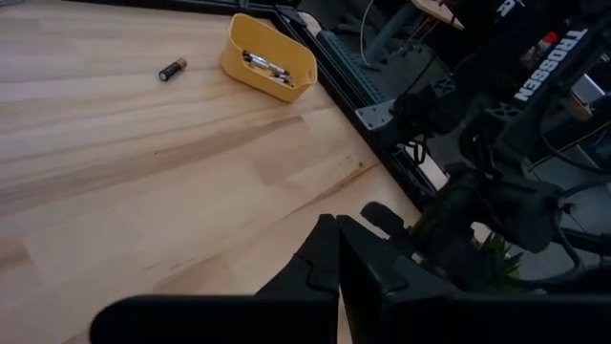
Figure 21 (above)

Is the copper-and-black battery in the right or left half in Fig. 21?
left
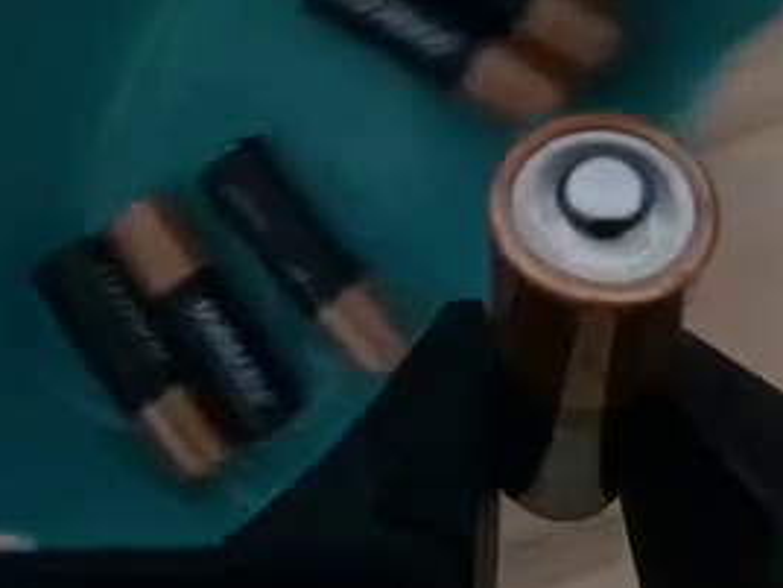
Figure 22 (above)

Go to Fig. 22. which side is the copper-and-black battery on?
right
